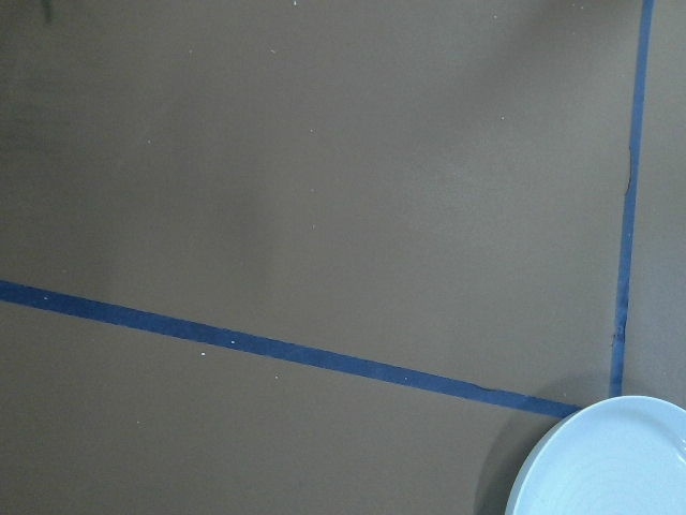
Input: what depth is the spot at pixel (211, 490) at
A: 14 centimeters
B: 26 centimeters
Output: B
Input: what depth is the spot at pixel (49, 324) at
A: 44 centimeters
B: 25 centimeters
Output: B
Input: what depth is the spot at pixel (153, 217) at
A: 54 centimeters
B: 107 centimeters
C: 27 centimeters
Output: C
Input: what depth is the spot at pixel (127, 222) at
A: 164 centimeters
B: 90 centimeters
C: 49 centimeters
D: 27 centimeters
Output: D
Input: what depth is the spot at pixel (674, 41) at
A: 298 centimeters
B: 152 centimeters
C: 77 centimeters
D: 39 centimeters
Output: D
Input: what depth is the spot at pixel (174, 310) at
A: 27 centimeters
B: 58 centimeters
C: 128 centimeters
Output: A
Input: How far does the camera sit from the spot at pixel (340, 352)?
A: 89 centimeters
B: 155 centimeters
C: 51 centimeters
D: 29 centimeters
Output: D
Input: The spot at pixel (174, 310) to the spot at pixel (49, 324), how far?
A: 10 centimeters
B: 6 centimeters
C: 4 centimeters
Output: B
